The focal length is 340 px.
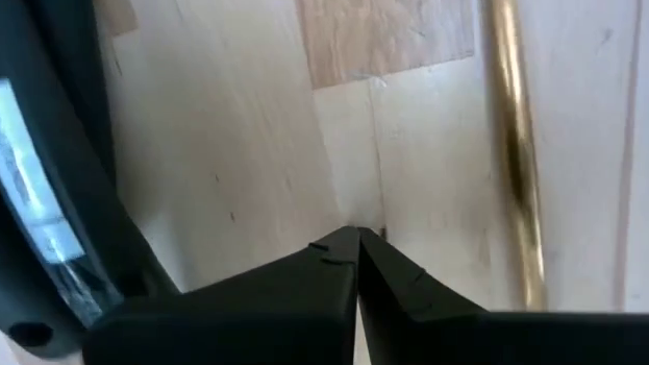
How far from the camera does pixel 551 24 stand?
0.089m

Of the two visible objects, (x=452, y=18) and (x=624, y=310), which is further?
(x=624, y=310)

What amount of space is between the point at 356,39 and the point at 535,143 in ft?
0.198

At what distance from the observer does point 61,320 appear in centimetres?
9.0

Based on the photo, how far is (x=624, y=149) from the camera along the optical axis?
0.323 feet

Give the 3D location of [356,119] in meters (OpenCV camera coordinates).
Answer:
(0.009, -0.018, 0.097)

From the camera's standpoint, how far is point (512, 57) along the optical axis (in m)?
0.092

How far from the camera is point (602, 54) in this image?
0.091 meters

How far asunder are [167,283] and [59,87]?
0.054 metres

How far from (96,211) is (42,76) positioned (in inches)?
1.22

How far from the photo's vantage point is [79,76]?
8.2cm

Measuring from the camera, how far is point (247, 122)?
0.318 feet

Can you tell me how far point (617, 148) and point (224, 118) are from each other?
11.5 centimetres

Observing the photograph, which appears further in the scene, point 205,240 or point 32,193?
point 205,240

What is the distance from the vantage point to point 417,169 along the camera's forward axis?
0.331 feet

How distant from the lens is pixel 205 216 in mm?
105

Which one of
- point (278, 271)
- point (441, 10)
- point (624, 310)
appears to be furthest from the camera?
point (624, 310)

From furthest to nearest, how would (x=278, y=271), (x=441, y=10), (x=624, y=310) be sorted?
(x=624, y=310)
(x=441, y=10)
(x=278, y=271)

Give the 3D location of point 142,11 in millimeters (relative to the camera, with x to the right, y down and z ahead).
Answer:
(-48, -45, 89)

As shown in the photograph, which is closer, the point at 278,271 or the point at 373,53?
the point at 278,271

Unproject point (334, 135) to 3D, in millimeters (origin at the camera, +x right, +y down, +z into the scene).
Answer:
(3, -14, 98)

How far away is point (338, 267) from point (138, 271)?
0.171 ft

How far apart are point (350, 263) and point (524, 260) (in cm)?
7.0
